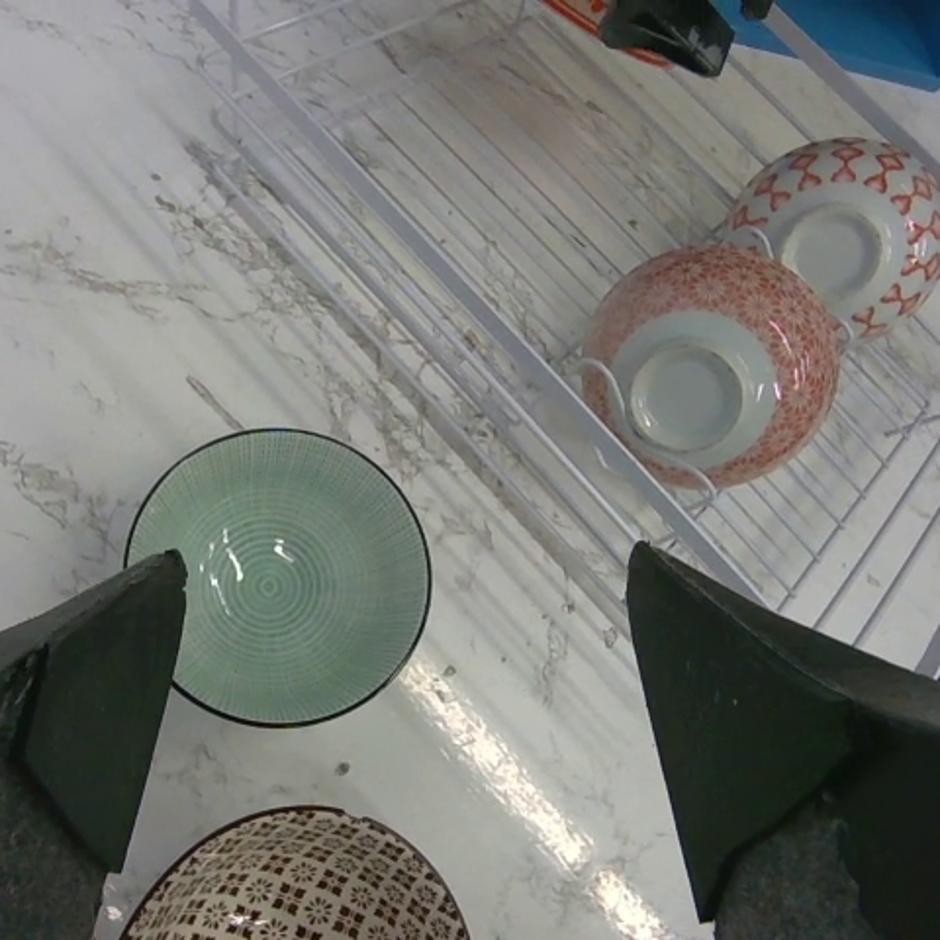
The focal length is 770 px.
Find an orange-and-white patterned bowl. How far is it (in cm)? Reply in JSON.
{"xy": [711, 347], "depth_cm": 31.0}
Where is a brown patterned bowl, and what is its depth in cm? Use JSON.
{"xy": [326, 872], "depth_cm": 25.5}
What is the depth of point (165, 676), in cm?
13.8
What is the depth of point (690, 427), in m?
0.323
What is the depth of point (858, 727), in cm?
7.2
